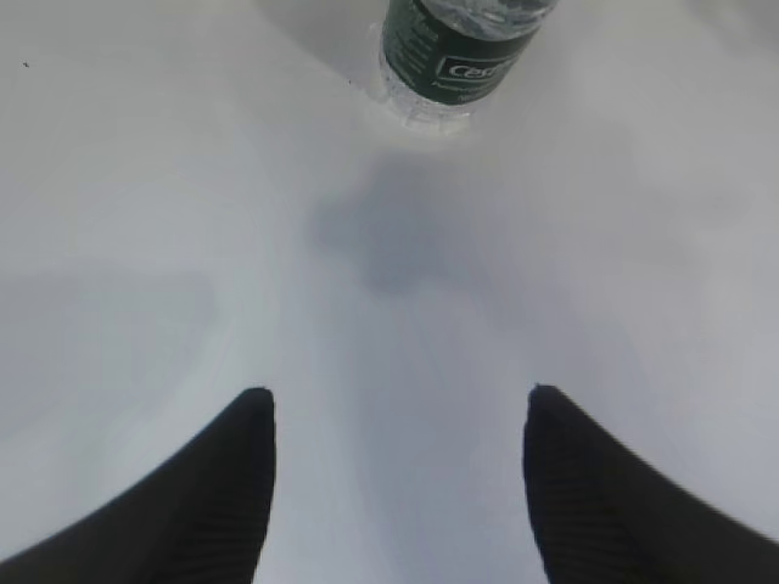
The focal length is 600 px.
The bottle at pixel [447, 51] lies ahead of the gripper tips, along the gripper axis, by 108 mm.
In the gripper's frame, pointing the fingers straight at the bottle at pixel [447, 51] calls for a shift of 16 mm right and 70 mm up.
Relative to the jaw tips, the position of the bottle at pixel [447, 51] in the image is higher.
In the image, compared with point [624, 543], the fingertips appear higher.
